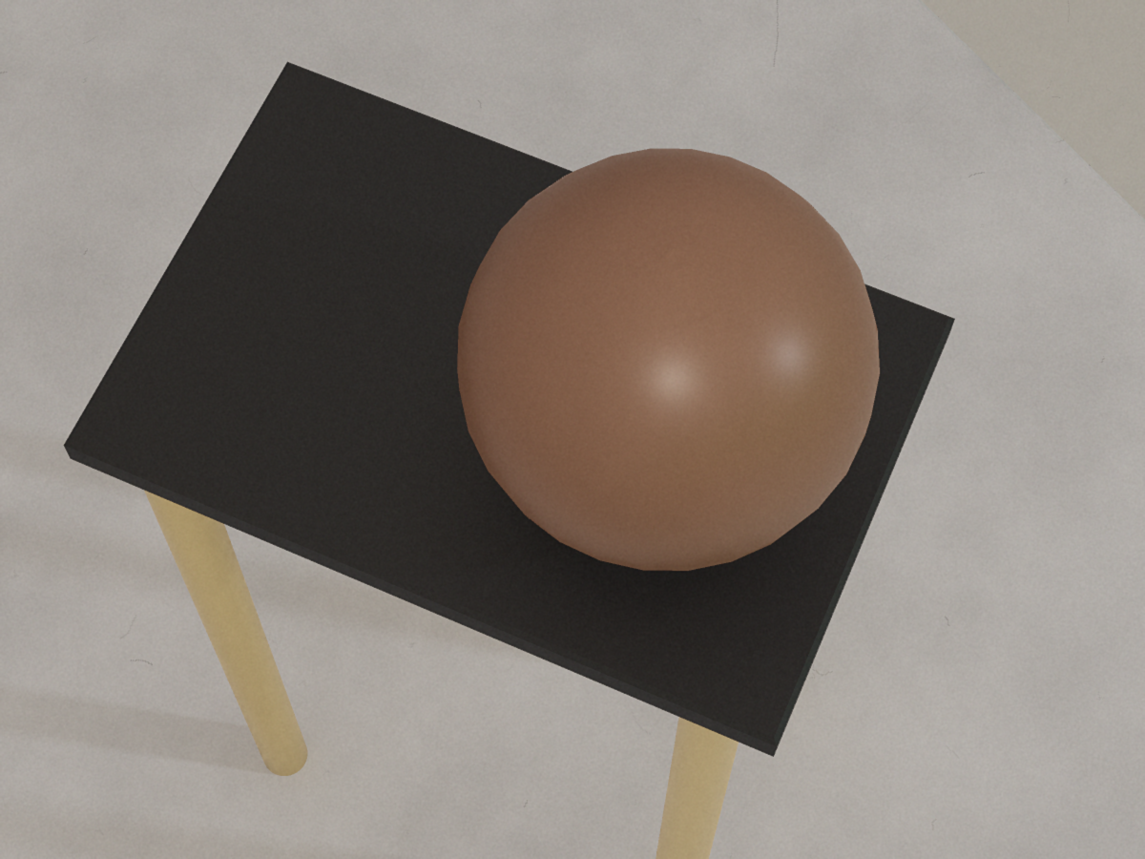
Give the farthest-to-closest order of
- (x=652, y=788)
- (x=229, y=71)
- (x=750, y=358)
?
(x=229, y=71), (x=652, y=788), (x=750, y=358)

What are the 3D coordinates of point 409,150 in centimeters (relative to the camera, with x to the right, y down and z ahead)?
(-3.0, -5.1, 41.1)

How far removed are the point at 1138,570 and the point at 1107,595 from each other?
0.45 inches

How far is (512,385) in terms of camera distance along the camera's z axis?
33.4 cm

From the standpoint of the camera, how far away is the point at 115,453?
38.6cm

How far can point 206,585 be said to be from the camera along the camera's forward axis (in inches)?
17.45

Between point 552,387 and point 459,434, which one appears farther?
point 459,434

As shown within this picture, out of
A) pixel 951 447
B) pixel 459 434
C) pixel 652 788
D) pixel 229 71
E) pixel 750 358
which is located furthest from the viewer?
pixel 229 71

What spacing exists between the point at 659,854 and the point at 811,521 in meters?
0.128

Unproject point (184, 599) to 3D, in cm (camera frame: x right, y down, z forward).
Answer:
(-10.2, 4.5, 59.1)

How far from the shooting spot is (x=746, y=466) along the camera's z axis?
12.99 inches

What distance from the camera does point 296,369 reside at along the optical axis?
0.393 metres

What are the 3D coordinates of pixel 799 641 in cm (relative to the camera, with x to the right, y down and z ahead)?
(3.8, 3.5, 37.3)

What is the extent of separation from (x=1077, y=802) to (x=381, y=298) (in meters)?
0.263

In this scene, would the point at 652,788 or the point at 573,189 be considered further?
the point at 652,788

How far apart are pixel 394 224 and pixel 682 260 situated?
0.305ft

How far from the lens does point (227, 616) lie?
18.14 inches

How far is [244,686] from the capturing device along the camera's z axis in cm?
50.3

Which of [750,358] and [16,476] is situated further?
[16,476]

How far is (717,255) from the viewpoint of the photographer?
32.8 centimetres

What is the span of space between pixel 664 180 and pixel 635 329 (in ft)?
0.086

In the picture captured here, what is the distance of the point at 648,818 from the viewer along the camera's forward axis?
22.34 inches

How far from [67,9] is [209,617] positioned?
272 mm
